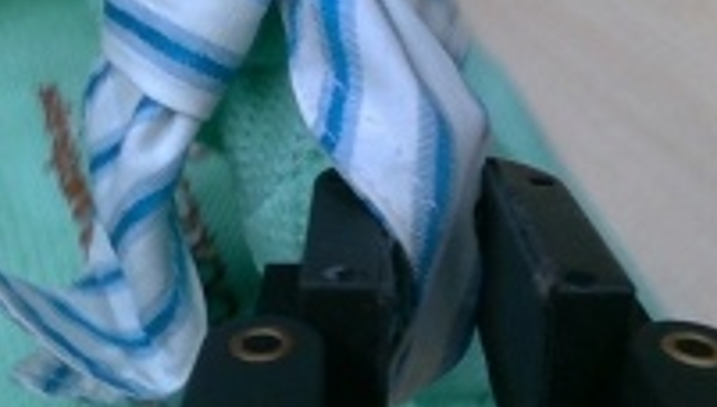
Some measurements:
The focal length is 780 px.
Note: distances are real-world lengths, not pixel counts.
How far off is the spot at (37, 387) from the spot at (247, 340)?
8.8 centimetres.

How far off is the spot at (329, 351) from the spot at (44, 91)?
14.2 centimetres.

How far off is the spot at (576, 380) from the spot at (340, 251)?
2.5 centimetres.

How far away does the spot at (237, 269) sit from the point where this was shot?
14.9 centimetres.

